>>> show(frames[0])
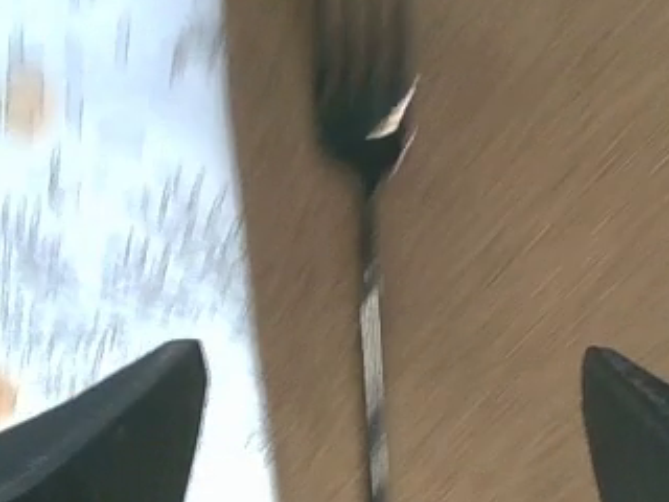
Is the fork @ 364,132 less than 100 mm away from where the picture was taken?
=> No.
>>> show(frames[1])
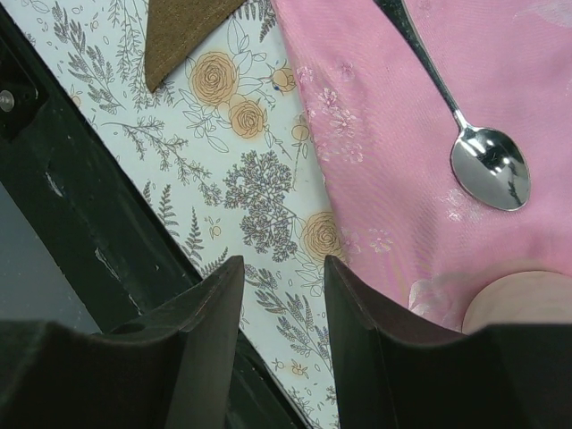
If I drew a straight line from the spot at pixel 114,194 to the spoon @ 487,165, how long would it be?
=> About 291 mm.
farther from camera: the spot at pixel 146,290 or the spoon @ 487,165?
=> The spot at pixel 146,290.
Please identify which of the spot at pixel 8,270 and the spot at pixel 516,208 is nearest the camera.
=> The spot at pixel 516,208.
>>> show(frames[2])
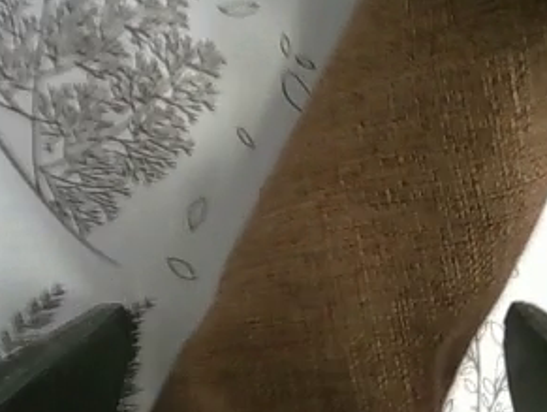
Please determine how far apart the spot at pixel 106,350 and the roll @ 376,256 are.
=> About 52 mm.
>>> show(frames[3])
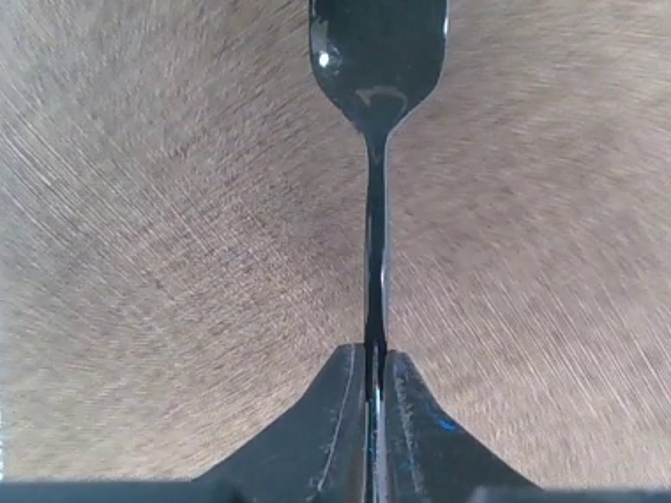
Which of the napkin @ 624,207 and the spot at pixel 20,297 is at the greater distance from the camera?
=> The spot at pixel 20,297.
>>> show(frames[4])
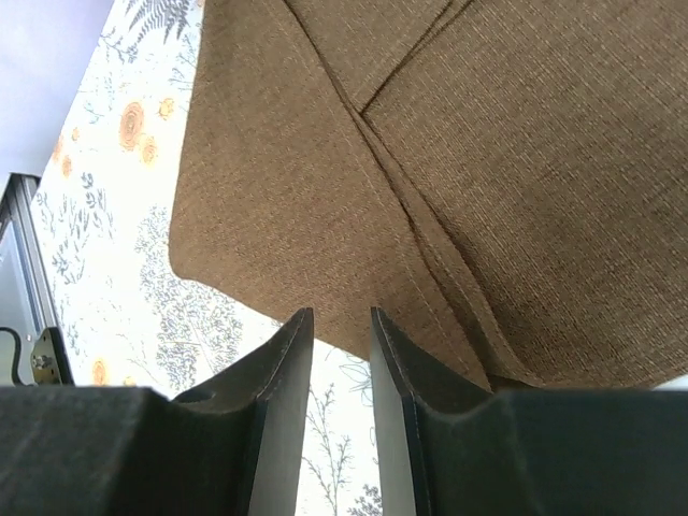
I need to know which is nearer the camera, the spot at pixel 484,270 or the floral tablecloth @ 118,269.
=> The spot at pixel 484,270.
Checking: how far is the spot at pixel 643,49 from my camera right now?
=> About 134 mm.
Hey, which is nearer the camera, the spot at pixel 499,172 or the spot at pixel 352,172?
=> The spot at pixel 499,172.
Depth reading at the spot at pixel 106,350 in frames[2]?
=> About 135 mm.
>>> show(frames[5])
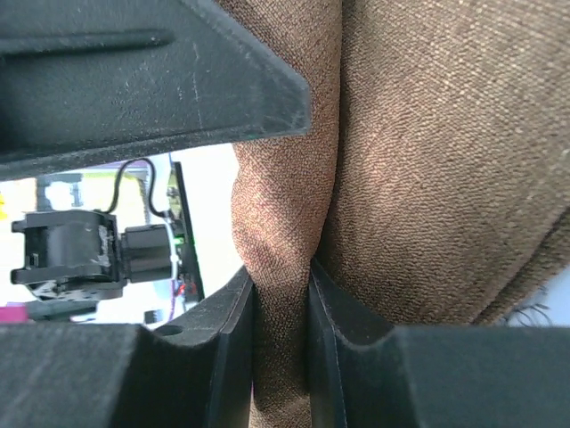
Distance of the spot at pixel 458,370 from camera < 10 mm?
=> No.
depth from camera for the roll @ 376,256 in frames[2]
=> About 122 mm.
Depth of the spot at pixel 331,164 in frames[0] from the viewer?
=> About 205 mm.
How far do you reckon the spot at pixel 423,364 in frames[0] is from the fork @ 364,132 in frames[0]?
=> About 65 mm.
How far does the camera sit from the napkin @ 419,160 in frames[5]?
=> About 95 mm.
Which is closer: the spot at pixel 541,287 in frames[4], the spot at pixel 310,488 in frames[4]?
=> The spot at pixel 541,287 in frames[4].
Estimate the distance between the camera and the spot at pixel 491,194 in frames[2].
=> About 118 mm.
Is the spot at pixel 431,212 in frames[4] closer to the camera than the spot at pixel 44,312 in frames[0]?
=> Yes.
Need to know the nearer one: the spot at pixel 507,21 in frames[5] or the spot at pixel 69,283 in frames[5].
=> The spot at pixel 507,21 in frames[5].
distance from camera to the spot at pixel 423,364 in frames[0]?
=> About 222 mm.
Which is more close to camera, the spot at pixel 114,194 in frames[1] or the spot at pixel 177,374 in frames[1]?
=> The spot at pixel 177,374 in frames[1].
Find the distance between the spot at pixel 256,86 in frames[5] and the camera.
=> About 79 mm.
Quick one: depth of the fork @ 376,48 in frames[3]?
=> About 119 mm.
